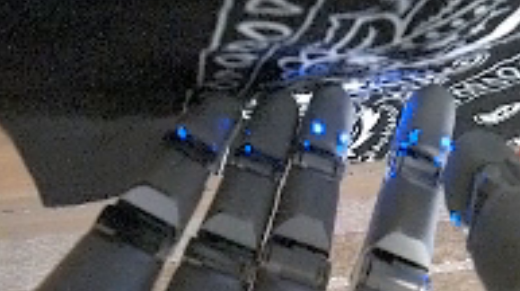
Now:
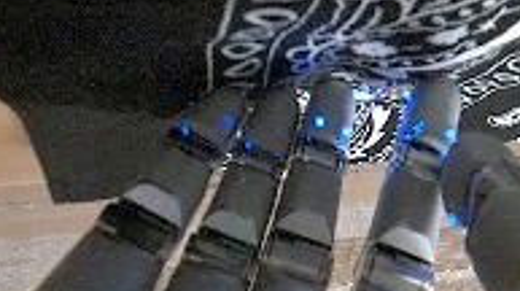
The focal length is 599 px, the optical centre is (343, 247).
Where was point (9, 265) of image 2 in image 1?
[10, 264]
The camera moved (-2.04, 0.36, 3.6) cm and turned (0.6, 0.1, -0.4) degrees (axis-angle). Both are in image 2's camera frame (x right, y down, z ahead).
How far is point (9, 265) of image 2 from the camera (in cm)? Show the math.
In image 1: (10, 264)
Lens distortion: small
Corrected for the turn = (10, 264) rotated by (-0.6, -0.1, 0.4) degrees = (8, 268)
Disparity in y = 268 - 265 = 3 px, too small to triangulate
Depth ≈ 60.4 cm
